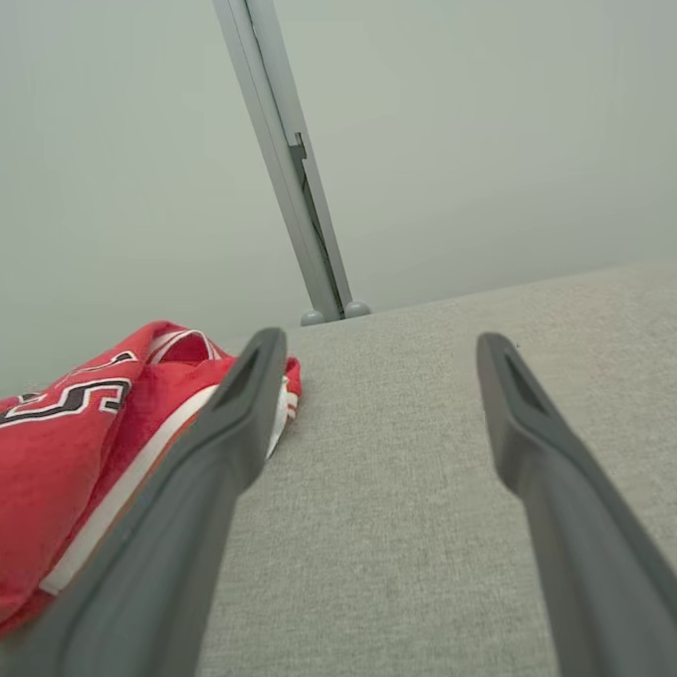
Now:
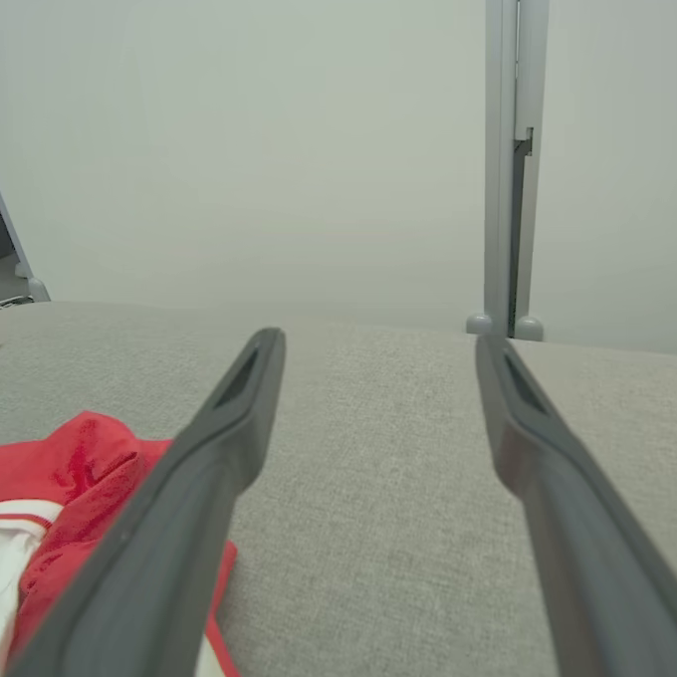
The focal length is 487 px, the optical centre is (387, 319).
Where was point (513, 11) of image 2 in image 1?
[249, 31]
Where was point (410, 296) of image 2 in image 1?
[241, 313]
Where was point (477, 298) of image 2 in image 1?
[303, 297]
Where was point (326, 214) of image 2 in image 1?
[132, 256]
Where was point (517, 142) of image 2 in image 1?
[291, 148]
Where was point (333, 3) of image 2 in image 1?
[73, 50]
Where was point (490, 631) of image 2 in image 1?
[271, 563]
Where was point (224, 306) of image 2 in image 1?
[54, 376]
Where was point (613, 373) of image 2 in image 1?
[390, 327]
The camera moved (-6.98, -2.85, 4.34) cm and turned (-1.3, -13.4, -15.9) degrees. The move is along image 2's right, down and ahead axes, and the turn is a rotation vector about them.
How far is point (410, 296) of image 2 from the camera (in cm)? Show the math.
Same point in image 1: (241, 313)
Lens distortion: small
With the camera's turn undone = (241, 313) rotated by (1.3, 13.4, 15.9) degrees = (366, 280)
Disparity in x = 366 - 410 = -44 px
Pixels from centre = 366 - 387 = -21 px
Depth = (focal length · move right - pixels from centre · move ahead) / disparity = (487 · (-6.98) - (-21) · 4.34) / (-44) = (-3399.26 - (-91.14)) / (-44) = -3308.12 / (-44) = 75.2 cm
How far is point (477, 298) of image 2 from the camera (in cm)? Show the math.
Same point in image 1: (303, 297)
Lens distortion: small
With the camera's turn undone = (303, 297) rotated by (1.3, 13.4, 15.9) degrees = (427, 280)
Disparity in x = 427 - 477 = -50 px
Pixels from centre = 427 - 387 = 40 px
Depth = (focal length · move right - pixels from centre · move ahead) / disparity = (487 · (-6.98) - 40 · 4.34) / (-50) = (-3399.26 - 173.6) / (-50) = -3572.86 / (-50) = 71.5 cm
